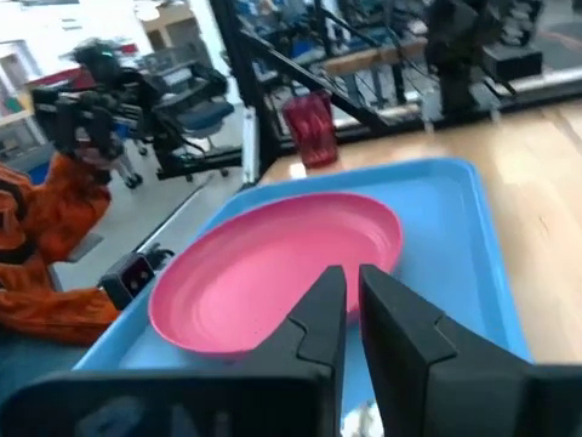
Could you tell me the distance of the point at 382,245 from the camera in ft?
1.258

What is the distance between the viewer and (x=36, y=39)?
4.277m

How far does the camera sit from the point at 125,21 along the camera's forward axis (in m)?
4.716

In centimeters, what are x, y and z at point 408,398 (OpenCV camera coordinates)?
(2.2, 3.3, 7.1)

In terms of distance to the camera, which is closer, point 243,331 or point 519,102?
point 243,331

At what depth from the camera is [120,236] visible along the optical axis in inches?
117.35

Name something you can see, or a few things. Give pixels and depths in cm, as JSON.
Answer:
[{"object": "cup", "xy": [312, 128], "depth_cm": 68.6}, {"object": "plate", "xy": [283, 272], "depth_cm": 41.4}]

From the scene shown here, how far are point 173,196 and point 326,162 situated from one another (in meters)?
2.929

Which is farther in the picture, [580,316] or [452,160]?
[452,160]

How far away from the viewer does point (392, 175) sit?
53.6cm

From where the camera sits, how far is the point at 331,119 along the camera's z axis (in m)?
0.690

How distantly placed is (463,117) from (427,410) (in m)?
0.681

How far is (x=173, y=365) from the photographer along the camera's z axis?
1.139 ft

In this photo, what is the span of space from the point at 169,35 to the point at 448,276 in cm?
484.9

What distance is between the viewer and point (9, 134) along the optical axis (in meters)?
3.423

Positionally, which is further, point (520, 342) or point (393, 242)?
point (393, 242)

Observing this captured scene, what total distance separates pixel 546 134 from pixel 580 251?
0.948ft

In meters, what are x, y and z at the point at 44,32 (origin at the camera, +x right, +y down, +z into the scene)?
(-2.595, -1.966, 4.328)
